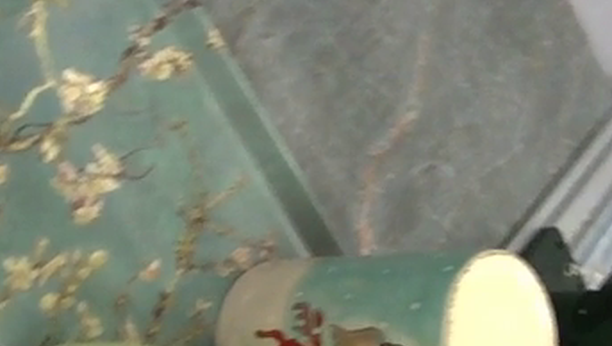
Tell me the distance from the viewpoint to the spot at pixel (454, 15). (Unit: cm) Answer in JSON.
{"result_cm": 58.2}
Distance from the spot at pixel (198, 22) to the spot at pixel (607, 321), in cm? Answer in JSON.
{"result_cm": 28.3}
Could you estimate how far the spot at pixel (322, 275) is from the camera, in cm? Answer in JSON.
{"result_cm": 36.1}
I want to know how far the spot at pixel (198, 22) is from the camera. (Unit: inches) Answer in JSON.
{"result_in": 16.0}
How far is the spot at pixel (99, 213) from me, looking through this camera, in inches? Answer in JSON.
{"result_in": 14.1}
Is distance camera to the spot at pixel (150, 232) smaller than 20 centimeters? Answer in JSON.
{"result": false}
